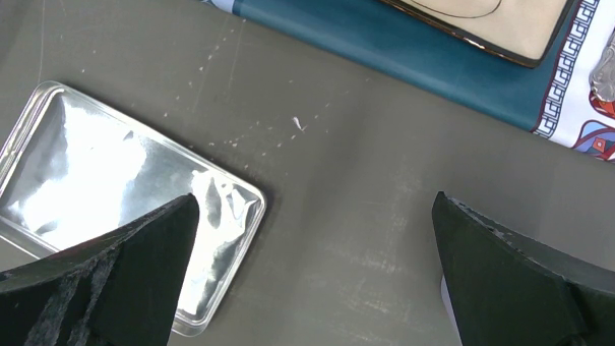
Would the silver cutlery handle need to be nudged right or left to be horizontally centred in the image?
Left
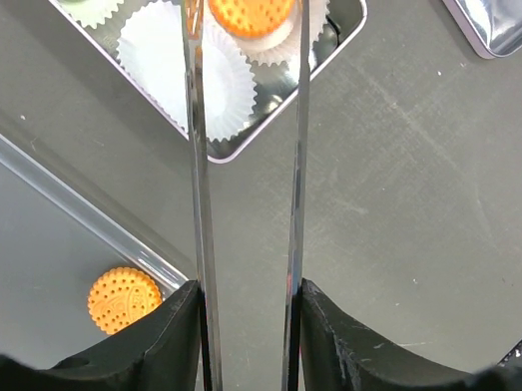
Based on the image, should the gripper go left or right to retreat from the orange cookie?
Right
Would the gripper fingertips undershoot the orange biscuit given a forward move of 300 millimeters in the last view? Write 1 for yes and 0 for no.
0
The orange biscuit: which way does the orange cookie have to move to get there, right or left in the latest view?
Right
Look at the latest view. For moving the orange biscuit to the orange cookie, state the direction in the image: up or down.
Down
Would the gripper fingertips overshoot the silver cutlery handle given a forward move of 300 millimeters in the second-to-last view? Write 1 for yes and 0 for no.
1
